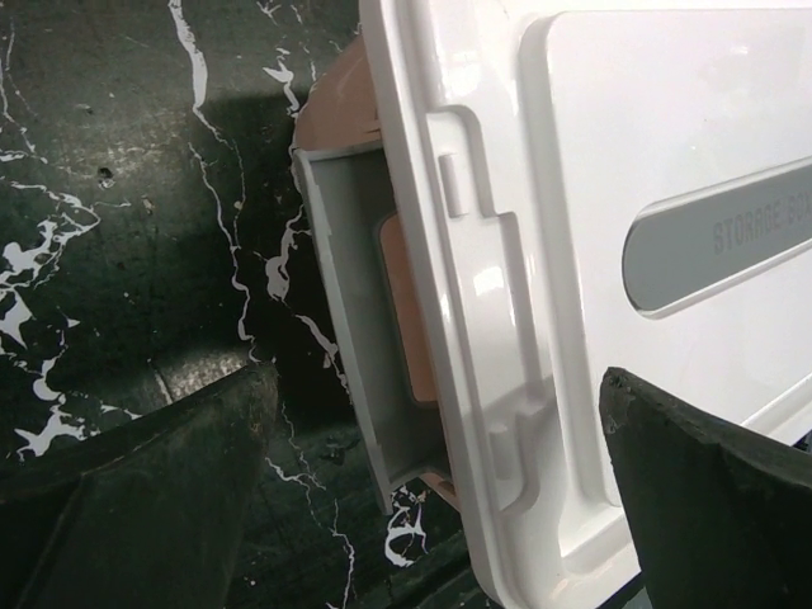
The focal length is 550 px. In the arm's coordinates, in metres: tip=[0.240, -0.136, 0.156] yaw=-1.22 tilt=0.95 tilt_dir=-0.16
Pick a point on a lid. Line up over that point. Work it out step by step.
Lid: pixel (642, 146)
Spot straight below the gripper: (435, 375)
Error right in the image ≈ 0.061 m
Error up in the image ≈ 0.065 m
Image right, in the arm's axes = (cos(yaw), sin(yaw)) = (cos(-1.22), sin(-1.22)) = (0.344, -0.939)
Image up, in the arm's axes = (-sin(yaw), cos(yaw)) = (0.939, 0.344)
Move = error right * image right + error up * image up = 0.061 * (0.344, -0.939) + 0.065 * (0.939, 0.344) = (0.082, -0.035) m
New position = tip + move = (0.240, -0.136) + (0.082, -0.035) = (0.322, -0.171) m
Length of the move = sqrt(0.082^2 + (-0.035)^2) = 0.089 m
Lined up already (within 0.02 m)? 0.089 >= 0.02, so no
